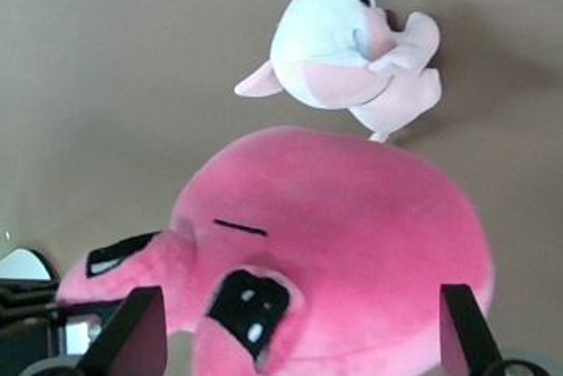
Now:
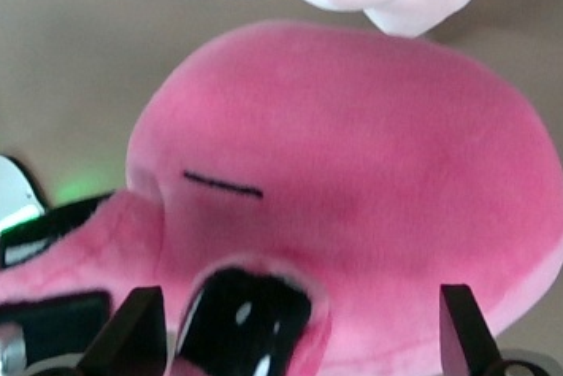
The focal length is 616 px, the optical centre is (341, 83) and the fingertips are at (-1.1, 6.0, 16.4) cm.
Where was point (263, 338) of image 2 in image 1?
[258, 310]
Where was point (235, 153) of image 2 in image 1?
[251, 206]
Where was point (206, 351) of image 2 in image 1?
[222, 312]
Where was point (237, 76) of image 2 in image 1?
[258, 158]
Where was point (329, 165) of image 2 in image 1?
[313, 217]
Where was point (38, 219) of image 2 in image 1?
[112, 246]
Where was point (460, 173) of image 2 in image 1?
[402, 231]
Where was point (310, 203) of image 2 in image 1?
[298, 241]
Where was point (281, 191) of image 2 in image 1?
[279, 231]
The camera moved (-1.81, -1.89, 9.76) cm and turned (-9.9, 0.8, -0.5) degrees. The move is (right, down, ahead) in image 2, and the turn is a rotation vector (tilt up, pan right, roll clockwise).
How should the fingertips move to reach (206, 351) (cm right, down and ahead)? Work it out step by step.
Same point in image 1: (222, 312)
Lens distortion: small
With the camera's turn undone = (222, 312) rotated by (9.9, -0.8, 0.5) degrees = (217, 197)
Disparity in y = 197 - 351 = -154 px
Pixels from centre = 197 - 83 = 114 px
Depth = (focal length * move down - pixels from centre * move ahead) / disparity = (616 * (-1.89) - 114 * 9.76) / (-154) = (-1164.24 - 1112.64) / (-154) = -2276.88 / (-154) = 14.8 cm
Right of the camera = (x - centre x) * depth / focal length = (206 - 341) * 14.8 / 616 = -3.2 cm
Down from the camera = (y - centre y) * depth / focal length = (351 - 83) * 14.8 / 616 = 6.4 cm
Offset = (right, down, depth) - fingertips = (-3.2, 6.4, 14.8) - (-1.1, 6.0, 16.4) = (-2.1, 0.4, -1.6) cm
Between the fingers? maybe
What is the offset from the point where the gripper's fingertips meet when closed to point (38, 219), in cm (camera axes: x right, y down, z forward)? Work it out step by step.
Same point in image 1: (112, 246)
Lens distortion: small
With the camera's turn undone = (112, 246) rotated by (9.9, -0.8, 0.5) degrees = (108, 135)
Disparity in y = 135 - 219 = -84 px
Pixels from centre = 135 - 83 = 52 px
Depth = (focal length * move down - pixels from centre * move ahead) / disparity = (616 * (-1.89) - 52 * 9.76) / (-84) = (-1164.24 - 507.52) / (-84) = -1671.76 / (-84) = 19.9 cm
Right of the camera = (x - centre x) * depth / focal length = (38 - 341) * 19.9 / 616 = -9.8 cm
Down from the camera = (y - centre y) * depth / focal length = (219 - 83) * 19.9 / 616 = 4.4 cm
Offset = (right, down, depth) - fingertips = (-9.8, 4.4, 19.9) - (-1.1, 6.0, 16.4) = (-8.7, -1.6, 3.5) cm
Between the fingers? no
